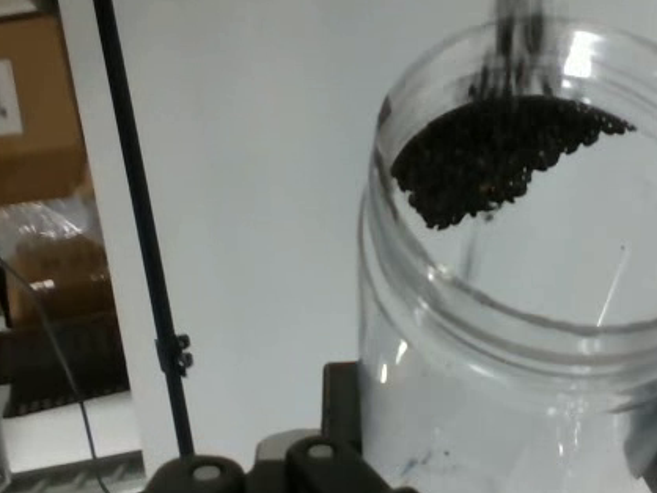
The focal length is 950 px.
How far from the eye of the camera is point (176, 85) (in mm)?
1108

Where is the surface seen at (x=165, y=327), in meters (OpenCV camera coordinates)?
(-0.156, 0.078, 0.914)

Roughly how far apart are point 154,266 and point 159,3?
13.49 inches

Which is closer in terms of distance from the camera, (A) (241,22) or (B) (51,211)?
(A) (241,22)

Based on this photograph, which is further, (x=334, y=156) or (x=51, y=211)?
(x=51, y=211)

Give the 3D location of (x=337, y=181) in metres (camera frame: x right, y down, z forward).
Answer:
(0.010, -0.076, 1.108)

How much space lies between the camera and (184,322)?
3.761 ft

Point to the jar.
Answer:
[558,306]

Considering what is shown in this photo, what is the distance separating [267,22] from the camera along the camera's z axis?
42.94 inches

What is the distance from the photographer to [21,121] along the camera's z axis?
4.202 feet

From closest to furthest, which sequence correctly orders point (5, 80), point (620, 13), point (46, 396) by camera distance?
point (620, 13)
point (5, 80)
point (46, 396)

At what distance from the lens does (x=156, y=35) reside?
1102 millimetres

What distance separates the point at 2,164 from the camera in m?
1.29

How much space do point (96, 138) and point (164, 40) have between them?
0.14 metres

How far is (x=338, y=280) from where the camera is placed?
1.12m

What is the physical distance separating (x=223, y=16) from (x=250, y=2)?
0.112 feet

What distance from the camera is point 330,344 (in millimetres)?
1135

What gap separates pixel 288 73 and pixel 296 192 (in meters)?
0.14
